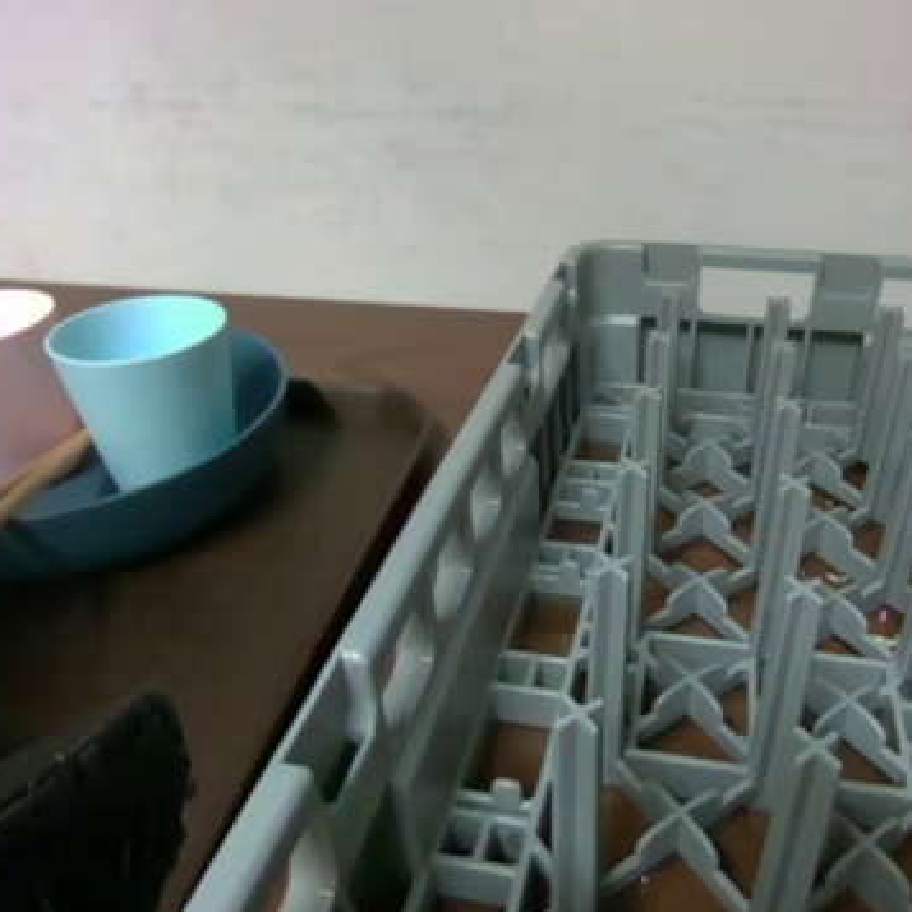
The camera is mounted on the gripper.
<question>If we only count the gripper's forward direction, how far is the grey rack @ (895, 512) from the fingertips? Use cm.</question>
<answer>The approach-axis offset between the TCP and the grey rack is 22.8 cm.</answer>
<question>Which way to the grey rack from the tool tip, left or right?</question>
<answer>Aligning the TCP with the grey rack requires a shift to the right.</answer>
<question>Am I, at my fingertips, closer than 20 cm to the blue plate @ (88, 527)? True or false?</question>
<answer>False</answer>
<question>Please report the left/right offset of the light blue cup from the gripper. Use cm.</question>
<answer>Measured sideways from the fingers, the position of the light blue cup is 17.5 cm left.</answer>
